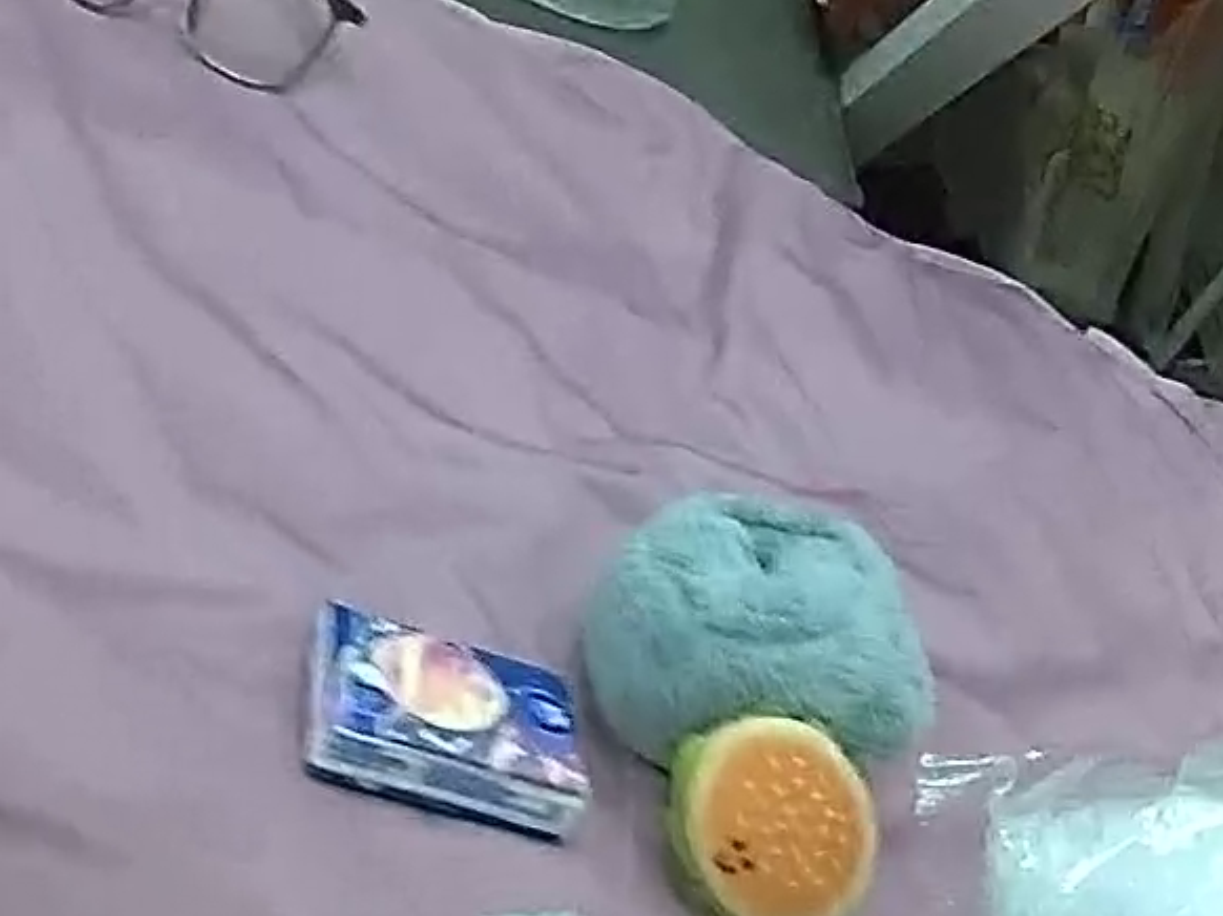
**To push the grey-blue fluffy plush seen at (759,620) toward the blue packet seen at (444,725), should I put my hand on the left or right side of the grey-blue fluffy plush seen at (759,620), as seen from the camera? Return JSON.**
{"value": "right"}

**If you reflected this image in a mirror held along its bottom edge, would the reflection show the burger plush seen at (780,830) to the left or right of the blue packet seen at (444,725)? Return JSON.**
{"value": "right"}

